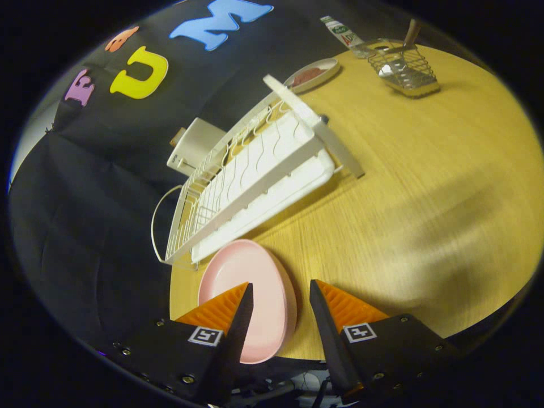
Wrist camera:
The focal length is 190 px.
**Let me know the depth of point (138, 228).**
about 79.0 cm

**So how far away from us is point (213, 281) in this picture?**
about 29.5 cm

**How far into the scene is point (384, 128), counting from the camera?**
about 18.3 cm

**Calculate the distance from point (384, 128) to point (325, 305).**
about 22.7 cm

